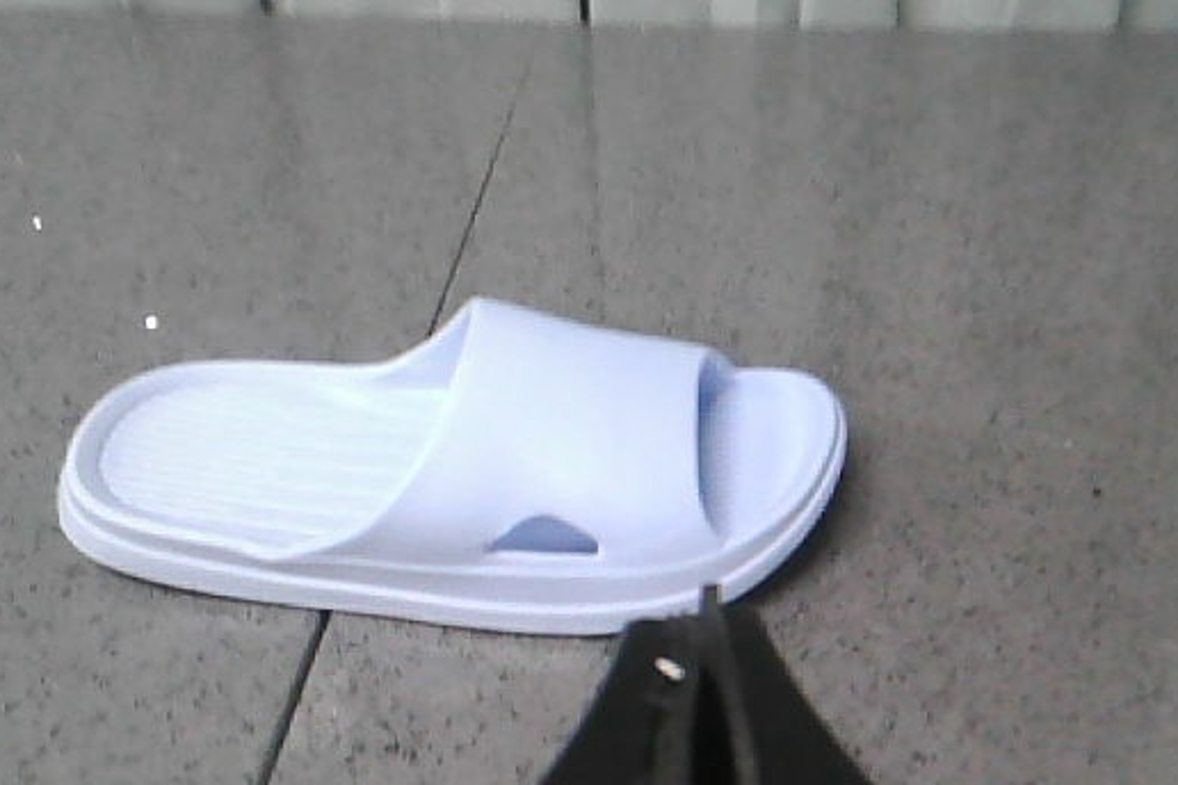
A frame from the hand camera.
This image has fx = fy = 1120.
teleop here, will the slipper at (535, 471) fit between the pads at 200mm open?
yes
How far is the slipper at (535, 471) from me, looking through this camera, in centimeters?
31.3cm
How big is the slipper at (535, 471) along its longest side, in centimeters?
23.0cm
